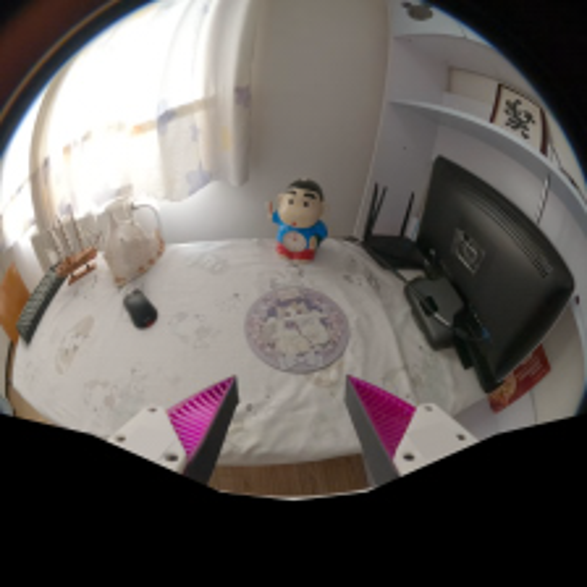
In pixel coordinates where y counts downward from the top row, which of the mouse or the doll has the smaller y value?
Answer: The doll.
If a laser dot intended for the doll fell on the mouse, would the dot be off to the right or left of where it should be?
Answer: Left.
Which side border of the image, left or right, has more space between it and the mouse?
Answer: Right.
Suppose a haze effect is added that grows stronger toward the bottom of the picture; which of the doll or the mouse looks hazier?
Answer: The mouse.
